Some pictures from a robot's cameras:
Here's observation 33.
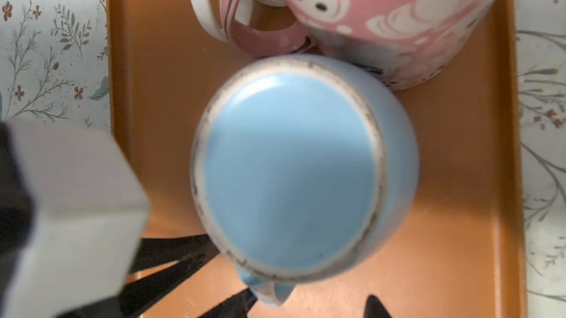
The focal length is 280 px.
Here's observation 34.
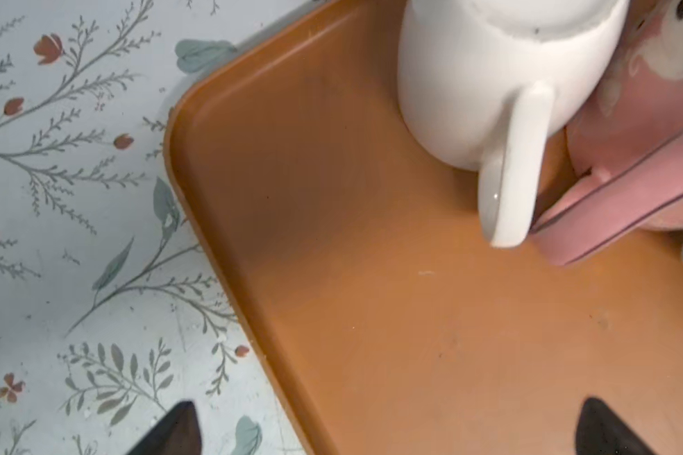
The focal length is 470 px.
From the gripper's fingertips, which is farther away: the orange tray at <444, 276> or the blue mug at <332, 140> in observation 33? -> orange tray
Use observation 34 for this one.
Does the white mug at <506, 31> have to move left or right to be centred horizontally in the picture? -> left
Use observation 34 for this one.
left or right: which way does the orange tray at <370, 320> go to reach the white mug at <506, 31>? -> right
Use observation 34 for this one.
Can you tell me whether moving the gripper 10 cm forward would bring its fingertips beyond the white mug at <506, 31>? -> yes
